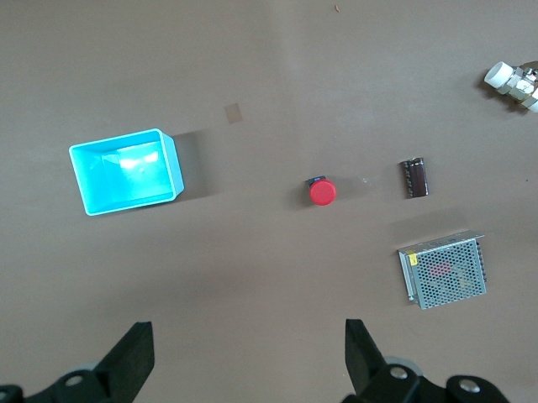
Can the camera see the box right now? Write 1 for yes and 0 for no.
1
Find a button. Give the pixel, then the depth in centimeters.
(322, 191), 48.1 centimeters
